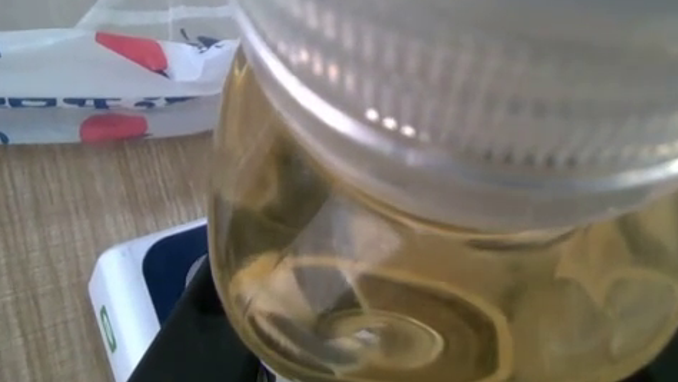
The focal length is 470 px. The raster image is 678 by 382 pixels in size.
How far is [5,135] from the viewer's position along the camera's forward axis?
20.5 centimetres

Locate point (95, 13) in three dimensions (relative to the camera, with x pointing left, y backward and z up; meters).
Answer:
(0.124, -0.246, 0.091)

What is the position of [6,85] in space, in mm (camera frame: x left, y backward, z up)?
(129, -189, 41)

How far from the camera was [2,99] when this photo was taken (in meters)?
0.196

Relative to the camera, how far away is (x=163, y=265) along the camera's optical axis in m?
0.198

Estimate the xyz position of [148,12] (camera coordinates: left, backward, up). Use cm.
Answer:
(10.3, -26.0, 9.7)

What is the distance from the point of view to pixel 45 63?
0.184m

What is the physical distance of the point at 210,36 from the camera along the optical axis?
0.892 ft

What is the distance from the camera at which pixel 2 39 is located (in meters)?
0.174

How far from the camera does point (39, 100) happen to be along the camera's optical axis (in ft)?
0.660

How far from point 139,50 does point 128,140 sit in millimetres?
51

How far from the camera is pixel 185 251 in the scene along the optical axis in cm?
20.3

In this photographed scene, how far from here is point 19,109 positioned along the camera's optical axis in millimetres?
204

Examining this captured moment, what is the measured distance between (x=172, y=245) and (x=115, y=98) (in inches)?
2.81
